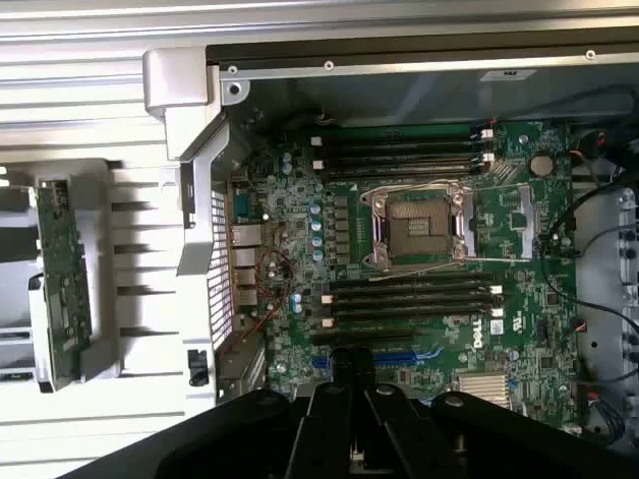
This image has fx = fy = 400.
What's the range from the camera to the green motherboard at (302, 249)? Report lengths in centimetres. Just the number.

35.9

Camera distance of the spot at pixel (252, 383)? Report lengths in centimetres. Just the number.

28.9

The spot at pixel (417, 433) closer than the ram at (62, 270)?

yes

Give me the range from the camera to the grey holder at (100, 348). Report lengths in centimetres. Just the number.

36.1

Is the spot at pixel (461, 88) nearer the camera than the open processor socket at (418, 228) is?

yes

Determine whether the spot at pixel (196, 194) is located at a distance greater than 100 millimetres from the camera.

yes

